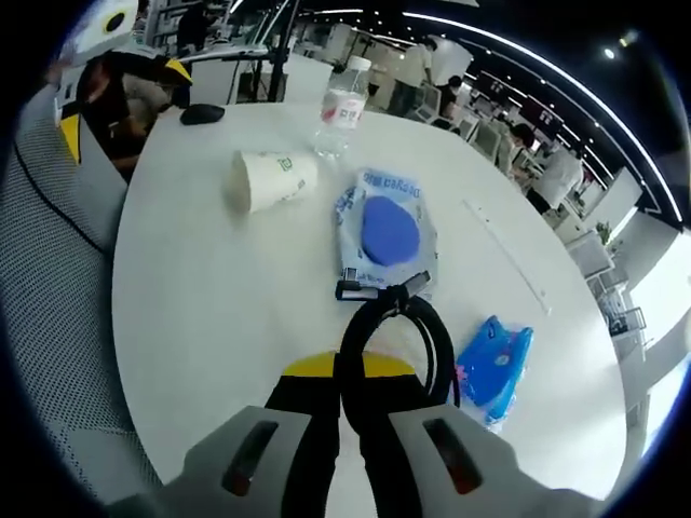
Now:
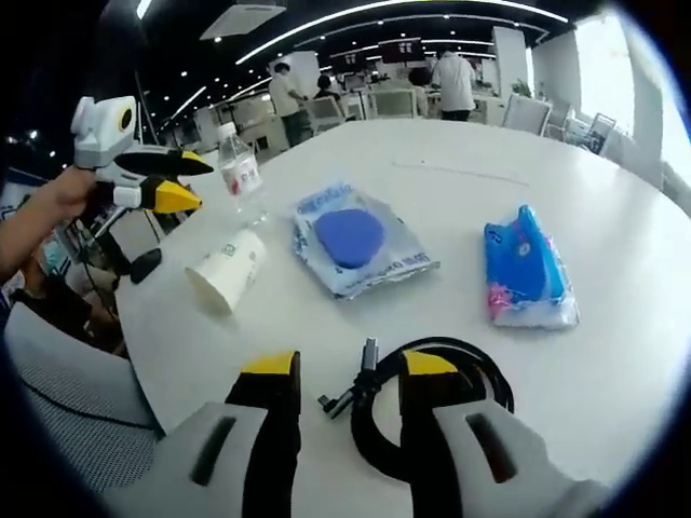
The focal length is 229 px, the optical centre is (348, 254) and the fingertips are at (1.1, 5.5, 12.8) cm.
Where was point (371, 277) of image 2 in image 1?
[381, 282]
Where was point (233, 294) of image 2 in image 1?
[260, 203]
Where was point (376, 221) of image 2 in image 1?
[417, 238]
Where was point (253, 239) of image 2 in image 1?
[312, 170]
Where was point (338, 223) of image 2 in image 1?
[387, 214]
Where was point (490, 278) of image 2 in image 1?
[460, 361]
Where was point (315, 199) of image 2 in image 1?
[385, 178]
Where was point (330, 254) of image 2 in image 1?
[363, 234]
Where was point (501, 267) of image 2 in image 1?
[475, 359]
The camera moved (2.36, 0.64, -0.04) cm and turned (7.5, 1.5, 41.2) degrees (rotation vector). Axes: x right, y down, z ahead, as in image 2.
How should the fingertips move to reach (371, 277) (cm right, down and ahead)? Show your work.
Same point in image 1: (381, 282)
Lens distortion: small
Corrected for the turn = (381, 282) rotated by (-7.5, -1.5, -41.2) degrees = (397, 283)
Shift in x = 397 − 371 = 26 px
Pixels from centre = 397 − 348 = 49 px
Depth = (focal length × move right − pixels from centre × move ahead) ÷ shift = (229 × 2.36 − 49 × (-0.04)) ÷ 26 = (540.44 − (-1.96)) ÷ 26 = 542.4 ÷ 26 = 20.9 cm
Right of the camera = (x − centre x) × depth ÷ focal length = (371 − 348) × 20.9 ÷ 229 = 2.1 cm
Down from the camera = (y − centre y) × depth ÷ focal length = (277 − 254) × 20.9 ÷ 229 = 2.1 cm
Offset = (right, down, depth) − fingertips = (2.1, 2.1, 20.9) − (1.1, 5.5, 12.8) = (1.0, -3.4, 8.1) cm
If I closed now, would that point be between the fingertips? no
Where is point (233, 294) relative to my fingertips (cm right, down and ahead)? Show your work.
Same point in image 1: (260, 203)
Lens distortion: too large to triangulate
Depth by eye ≈ 20.6 cm
Right of the camera ≈ -11.5 cm
Down from the camera ≈ 3.9 cm
Offset = (right, down, depth) − fingertips = (-11.5, 3.9, 20.6) − (1.1, 5.5, 12.8) = (-12.6, -1.6, 7.8) cm
If I closed now, would that point be between the fingertips? no
